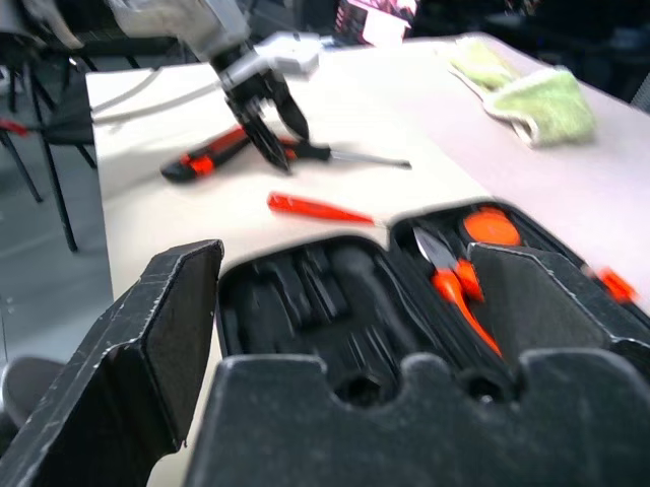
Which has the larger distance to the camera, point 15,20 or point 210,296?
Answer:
point 15,20
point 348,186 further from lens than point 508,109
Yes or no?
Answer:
no
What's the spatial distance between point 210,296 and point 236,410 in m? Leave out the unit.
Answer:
0.049
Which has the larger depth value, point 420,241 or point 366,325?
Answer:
point 420,241
